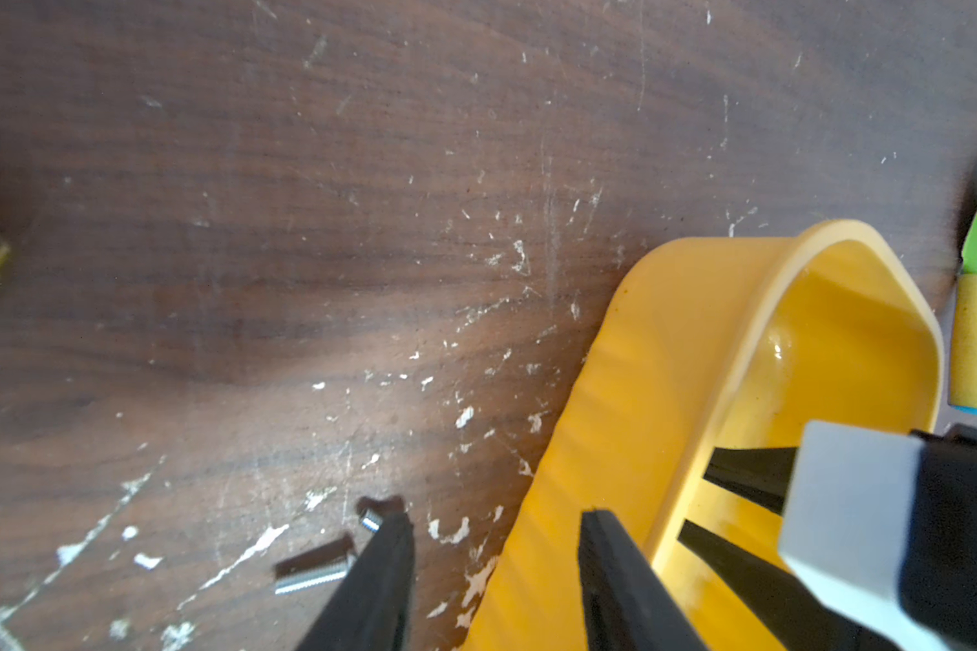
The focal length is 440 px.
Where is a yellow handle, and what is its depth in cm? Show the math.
Position in the image: (972, 361)
Edges: (972, 274), (972, 412)
Span in the image = 412 − 274 = 138 px
Actual span ≈ 10.3 cm
Distance = focal length × actual span / span in the image = 440 × 10.3 / 138 = 32.8 cm
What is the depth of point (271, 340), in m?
0.12
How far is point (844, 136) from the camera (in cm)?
24.0
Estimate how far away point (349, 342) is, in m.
0.13
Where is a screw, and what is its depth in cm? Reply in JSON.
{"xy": [300, 576], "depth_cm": 13.3}
